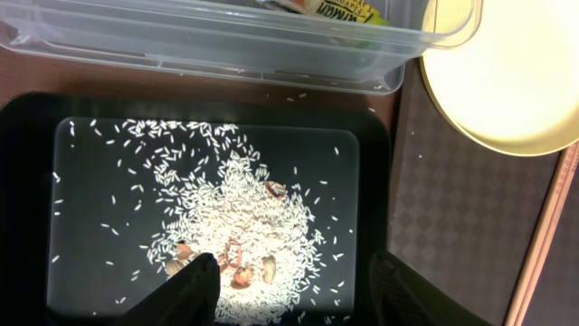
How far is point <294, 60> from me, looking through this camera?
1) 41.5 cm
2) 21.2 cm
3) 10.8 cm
2)
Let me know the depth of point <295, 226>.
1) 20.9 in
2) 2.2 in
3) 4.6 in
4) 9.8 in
4)
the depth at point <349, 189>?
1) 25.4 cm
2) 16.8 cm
1)
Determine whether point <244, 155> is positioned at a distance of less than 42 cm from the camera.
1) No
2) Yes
2)
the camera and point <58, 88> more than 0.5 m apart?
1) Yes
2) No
2)
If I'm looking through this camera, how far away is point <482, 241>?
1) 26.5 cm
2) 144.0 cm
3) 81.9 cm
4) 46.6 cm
1)
